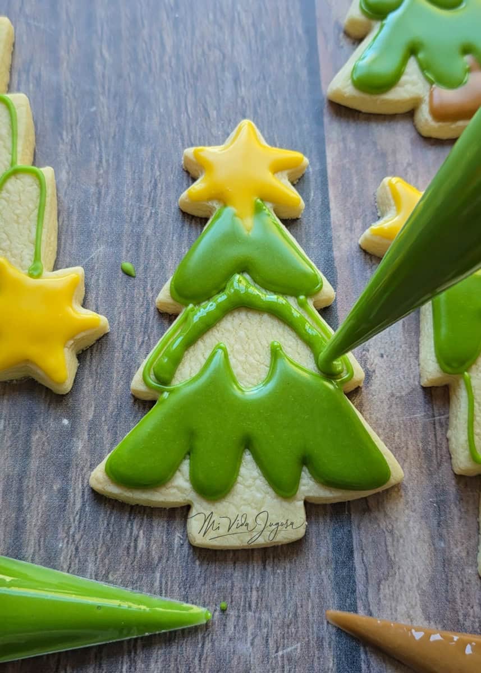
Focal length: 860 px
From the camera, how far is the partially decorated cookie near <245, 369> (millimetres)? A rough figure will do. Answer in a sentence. It's roughly 210 mm from the lens.
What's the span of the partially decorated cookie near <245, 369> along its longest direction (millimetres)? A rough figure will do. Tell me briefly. Roughly 103 mm.
